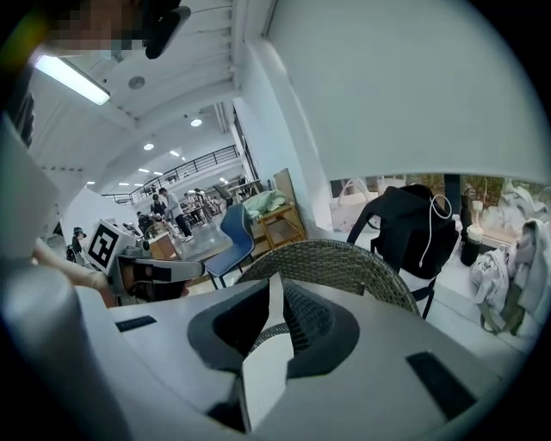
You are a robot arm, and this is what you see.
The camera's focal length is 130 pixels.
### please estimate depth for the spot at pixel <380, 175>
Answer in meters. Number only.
0.595

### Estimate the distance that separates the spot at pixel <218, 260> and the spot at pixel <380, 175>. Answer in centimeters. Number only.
130.7

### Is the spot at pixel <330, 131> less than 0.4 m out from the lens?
nope

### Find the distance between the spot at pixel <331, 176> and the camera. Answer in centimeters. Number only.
99.8

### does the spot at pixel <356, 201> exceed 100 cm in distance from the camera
nope

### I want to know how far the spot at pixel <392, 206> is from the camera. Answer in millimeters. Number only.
325

